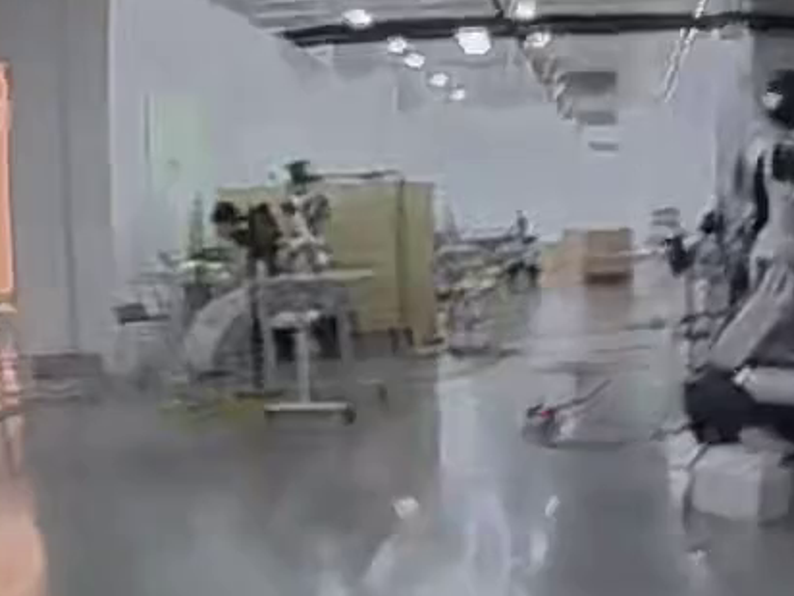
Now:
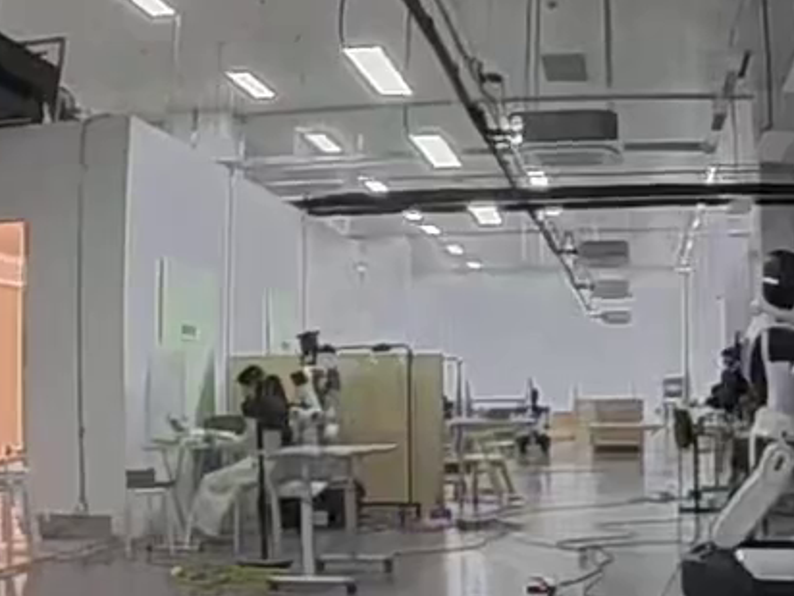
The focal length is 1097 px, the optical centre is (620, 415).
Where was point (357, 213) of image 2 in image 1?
[341, 43]
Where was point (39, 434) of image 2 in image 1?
[27, 276]
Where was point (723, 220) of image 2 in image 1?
[715, 48]
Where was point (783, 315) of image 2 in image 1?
[786, 135]
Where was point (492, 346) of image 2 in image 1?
[480, 174]
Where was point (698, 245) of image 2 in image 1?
[688, 74]
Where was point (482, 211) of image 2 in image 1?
[470, 39]
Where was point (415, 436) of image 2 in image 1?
[404, 265]
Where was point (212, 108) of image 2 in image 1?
out of view
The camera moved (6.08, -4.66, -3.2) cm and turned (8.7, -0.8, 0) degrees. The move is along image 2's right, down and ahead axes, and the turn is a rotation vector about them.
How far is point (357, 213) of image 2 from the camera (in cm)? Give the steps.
Same point in image 1: (341, 43)
Lens distortion: too large to triangulate
Estimated depth ≈ 771.1 cm
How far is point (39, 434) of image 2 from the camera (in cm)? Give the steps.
Same point in image 1: (27, 276)
Lens distortion: too large to triangulate
Estimated depth ≈ 674.9 cm
